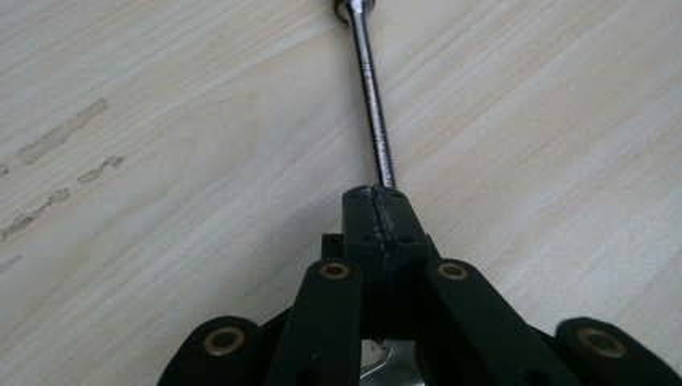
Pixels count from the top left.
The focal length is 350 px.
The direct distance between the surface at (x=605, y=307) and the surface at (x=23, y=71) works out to 24.7 cm.
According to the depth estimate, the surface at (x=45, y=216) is 13.2 cm from the camera.
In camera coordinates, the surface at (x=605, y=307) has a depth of 12.0 cm.
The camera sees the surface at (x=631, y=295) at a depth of 12.1 cm.
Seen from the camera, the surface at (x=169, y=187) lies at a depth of 13.4 cm.
